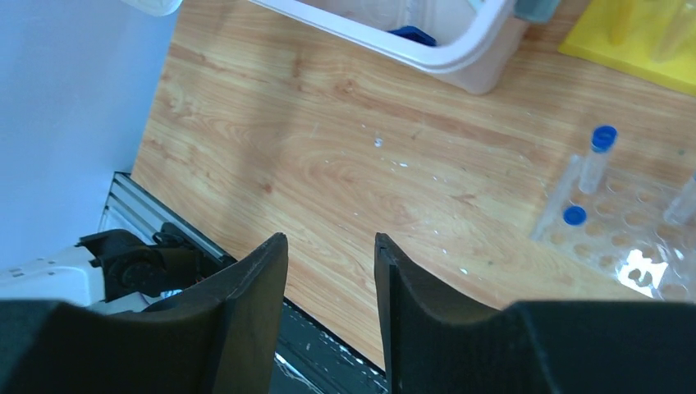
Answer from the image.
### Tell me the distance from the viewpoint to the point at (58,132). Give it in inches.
23.7 in, roughly.

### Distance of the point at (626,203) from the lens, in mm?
About 278 mm from the camera.

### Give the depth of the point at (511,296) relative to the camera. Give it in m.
0.319 m, roughly.

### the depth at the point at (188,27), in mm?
Close to 612 mm.

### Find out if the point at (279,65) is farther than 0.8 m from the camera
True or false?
False

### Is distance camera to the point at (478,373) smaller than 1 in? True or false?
False

